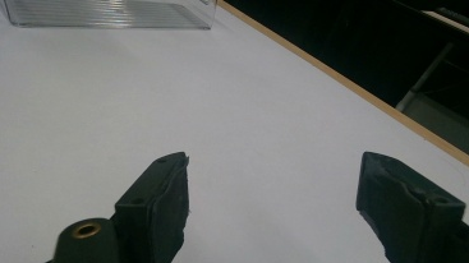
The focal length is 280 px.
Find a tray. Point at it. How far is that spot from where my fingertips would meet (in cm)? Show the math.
Where the fingertips would meet: pixel (270, 169), depth ≈ 11.2 cm
Tray: pixel (109, 13), depth ≈ 35.6 cm
Forward = object depth − fingertip depth = 35.6 − 11.2 = 24.4 cm
Right of the fingertips ≈ -18.9 cm
Down from the fingertips ≈ -18.7 cm
Straight-line distance = √(forward² + right² + down²) = √(24.4² + (-18.9)² + (-18.7)²) = 36.1 cm
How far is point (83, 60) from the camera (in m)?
0.267
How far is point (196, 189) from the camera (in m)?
0.196
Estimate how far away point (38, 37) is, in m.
0.272
